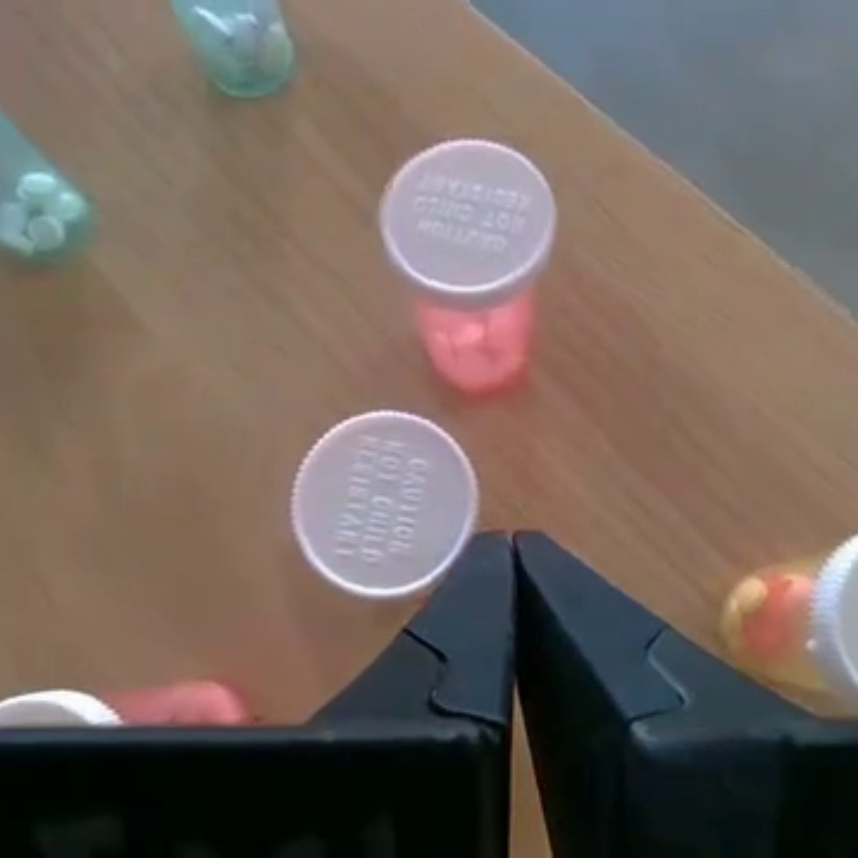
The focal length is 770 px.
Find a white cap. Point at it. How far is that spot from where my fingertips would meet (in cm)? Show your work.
Where the fingertips would meet: pixel (522, 561), depth ≈ 10.9 cm
White cap: pixel (465, 210), depth ≈ 11.7 cm
Ahead = object depth - fingertip depth = 11.7 - 10.9 = 0.8 cm
Right of the fingertips ≈ -0.8 cm
Down from the fingertips ≈ -5.2 cm
Total distance = √(ahead² + right² + down²) = √(0.8² + (-0.8)² + (-5.2)²) = 5.3 cm
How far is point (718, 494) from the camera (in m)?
0.165
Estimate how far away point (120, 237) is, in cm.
19.1
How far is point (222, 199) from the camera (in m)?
0.191
